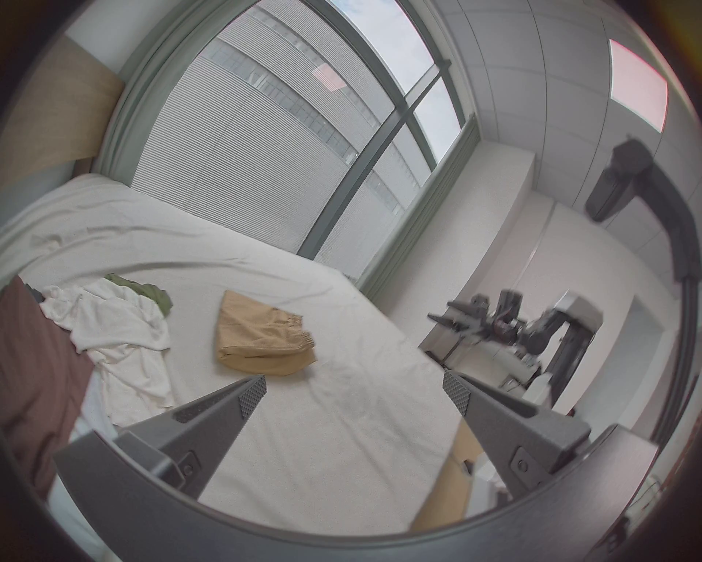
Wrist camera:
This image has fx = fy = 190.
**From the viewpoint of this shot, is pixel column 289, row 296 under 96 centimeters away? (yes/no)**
yes

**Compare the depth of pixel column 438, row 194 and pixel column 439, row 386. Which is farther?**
pixel column 438, row 194

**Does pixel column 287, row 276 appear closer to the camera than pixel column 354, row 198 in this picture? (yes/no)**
yes

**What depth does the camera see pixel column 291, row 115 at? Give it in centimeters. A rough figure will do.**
95 centimeters

